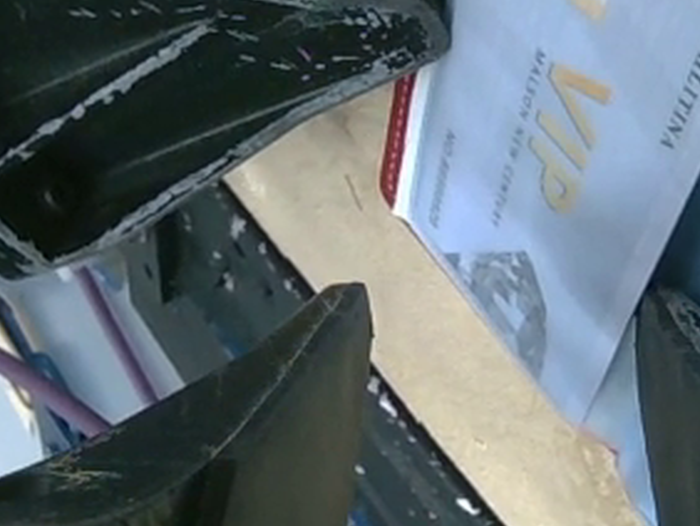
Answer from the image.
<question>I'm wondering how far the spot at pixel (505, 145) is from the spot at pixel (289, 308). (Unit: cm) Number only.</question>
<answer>14.2</answer>
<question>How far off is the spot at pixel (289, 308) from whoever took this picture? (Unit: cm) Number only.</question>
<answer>28.8</answer>
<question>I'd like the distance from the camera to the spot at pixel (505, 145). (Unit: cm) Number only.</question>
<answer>15.6</answer>
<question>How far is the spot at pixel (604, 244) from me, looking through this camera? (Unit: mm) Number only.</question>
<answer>140</answer>
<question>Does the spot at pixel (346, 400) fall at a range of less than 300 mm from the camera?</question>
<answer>yes</answer>
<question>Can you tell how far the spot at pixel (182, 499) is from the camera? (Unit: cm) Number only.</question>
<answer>7.5</answer>
